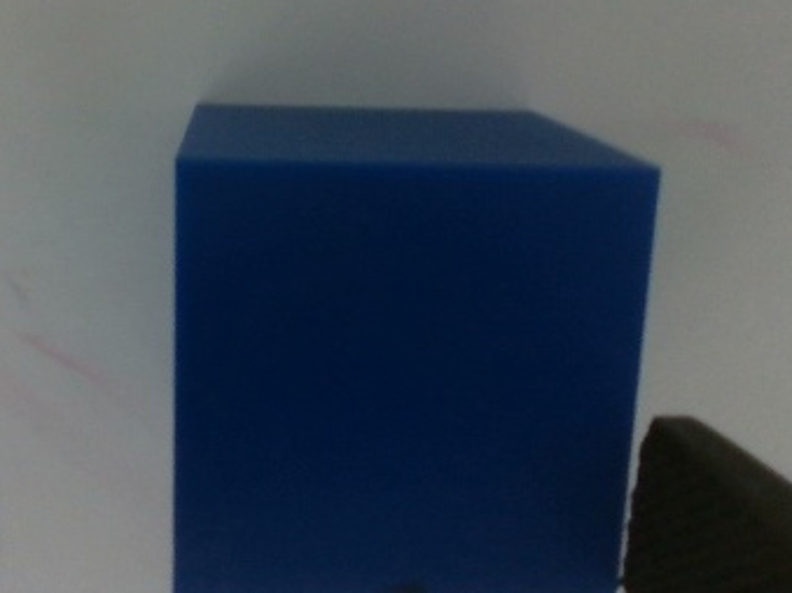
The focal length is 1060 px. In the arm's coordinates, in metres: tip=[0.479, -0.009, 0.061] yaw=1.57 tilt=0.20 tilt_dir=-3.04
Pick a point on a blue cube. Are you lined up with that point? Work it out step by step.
Blue cube: at (414, 243)
Where the gripper would land: (314, 460)
Offset right in the picture ≈ 0.011 m
Offset up in the picture ≈ 0.027 m
Picture right, in the arm's axes = (cos(yaw), sin(yaw)) = (cos(1.57), sin(1.57)) = (0.001, 1.000)
Picture up, in the arm's axes = (-sin(yaw), cos(yaw)) = (-1.000, 0.001)
Move = offset right × picture right + offset up × picture up = 0.011 × (0.001, 1.000) + 0.027 × (-1.000, 0.001) = (-0.027, 0.011) m
Target = tip + move = (0.479, -0.009) + (-0.027, 0.011) = (0.452, 0.002) m
Distance to move = √((-0.027)² + 0.011²) = 0.029 m
Lined up (within 0.02 m)? 0.029 ≥ 0.02, so no
